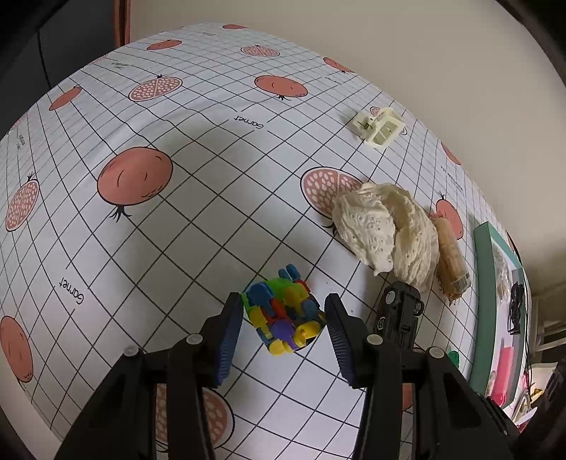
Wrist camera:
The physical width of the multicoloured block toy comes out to 35 millimetres.
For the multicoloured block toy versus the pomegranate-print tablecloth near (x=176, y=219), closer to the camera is the multicoloured block toy.
